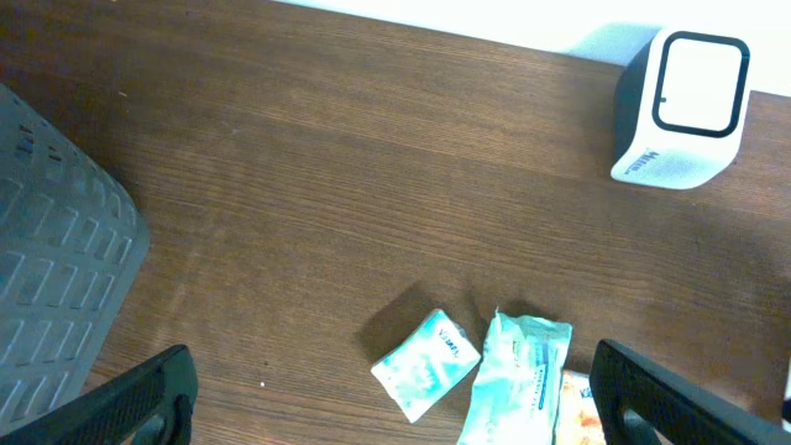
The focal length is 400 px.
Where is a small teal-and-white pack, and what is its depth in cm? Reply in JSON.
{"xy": [427, 365], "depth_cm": 31.7}
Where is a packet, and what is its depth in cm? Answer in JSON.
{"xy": [512, 414], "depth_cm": 30.1}
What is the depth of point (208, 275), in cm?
36.0
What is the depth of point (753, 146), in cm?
42.3
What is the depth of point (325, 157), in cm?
40.0
